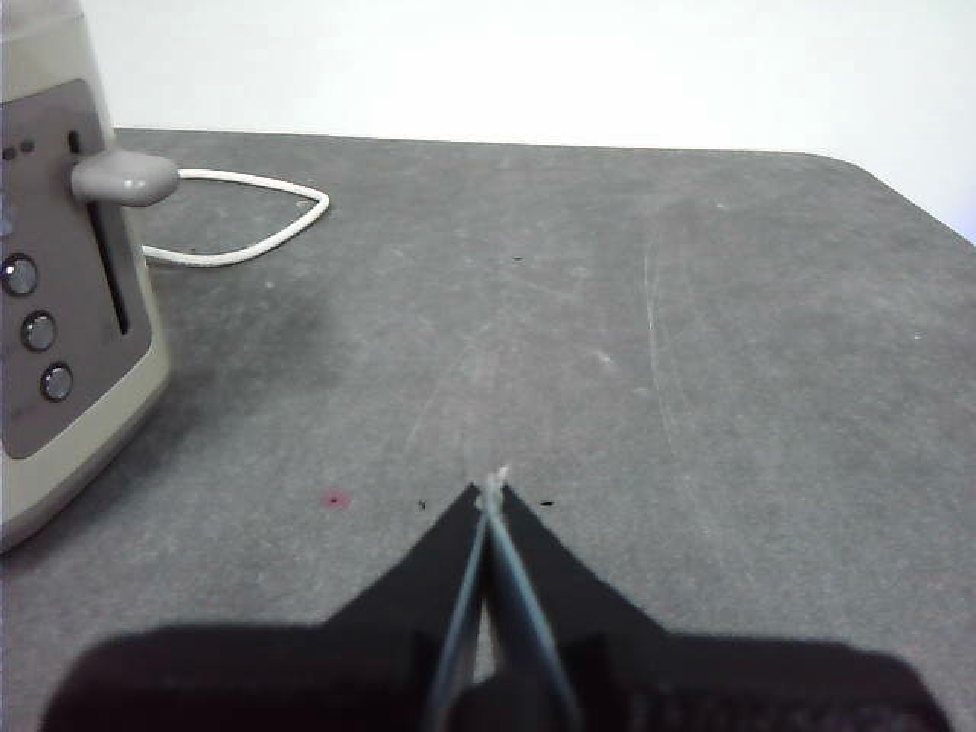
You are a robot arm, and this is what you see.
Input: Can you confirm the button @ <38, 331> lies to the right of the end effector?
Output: No.
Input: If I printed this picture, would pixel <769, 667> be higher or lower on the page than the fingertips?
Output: Lower.
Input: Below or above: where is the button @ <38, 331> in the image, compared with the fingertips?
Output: Above.
